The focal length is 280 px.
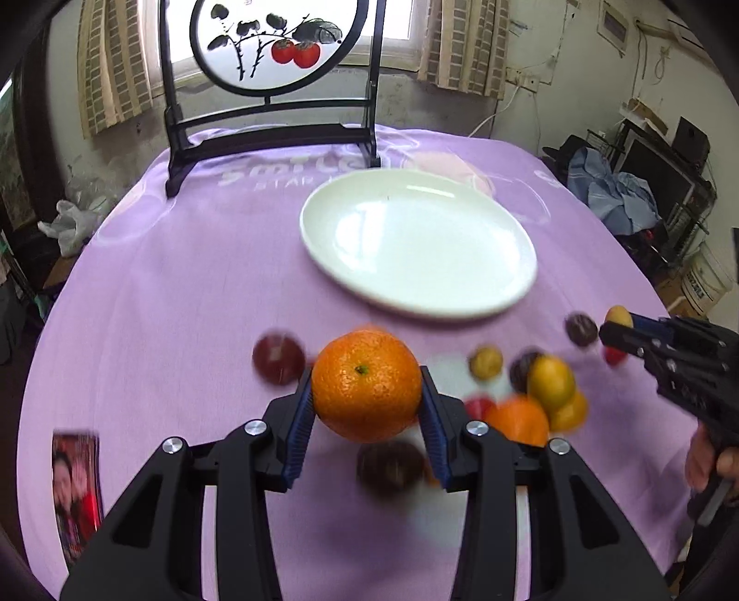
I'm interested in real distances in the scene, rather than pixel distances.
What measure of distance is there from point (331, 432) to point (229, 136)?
0.473 meters

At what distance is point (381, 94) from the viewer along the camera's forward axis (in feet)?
2.806

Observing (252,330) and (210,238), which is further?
(210,238)

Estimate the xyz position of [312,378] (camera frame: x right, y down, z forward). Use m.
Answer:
(-0.020, 0.028, 0.104)

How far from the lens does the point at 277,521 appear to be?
5.31 inches

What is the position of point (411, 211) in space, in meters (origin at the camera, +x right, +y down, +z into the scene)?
(0.058, -0.117, 0.342)

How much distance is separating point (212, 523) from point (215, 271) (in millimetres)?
229

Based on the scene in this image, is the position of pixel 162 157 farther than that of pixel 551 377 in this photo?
Yes

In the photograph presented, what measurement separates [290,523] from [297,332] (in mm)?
147

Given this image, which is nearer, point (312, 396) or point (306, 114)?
point (312, 396)

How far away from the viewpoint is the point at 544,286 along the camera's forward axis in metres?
0.285

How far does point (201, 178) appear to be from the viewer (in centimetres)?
39.3

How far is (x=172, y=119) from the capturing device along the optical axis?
31.0 centimetres

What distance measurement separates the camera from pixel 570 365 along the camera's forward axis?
220mm

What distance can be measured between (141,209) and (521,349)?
1.760ft

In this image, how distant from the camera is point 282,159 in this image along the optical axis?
16.57 inches

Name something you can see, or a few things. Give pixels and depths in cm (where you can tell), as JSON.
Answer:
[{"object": "phone", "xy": [76, 481]}, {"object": "round painted screen", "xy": [271, 88], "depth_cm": 33.1}, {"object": "empty white oval plate", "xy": [416, 245], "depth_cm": 29.9}]

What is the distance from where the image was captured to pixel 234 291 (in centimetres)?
24.7
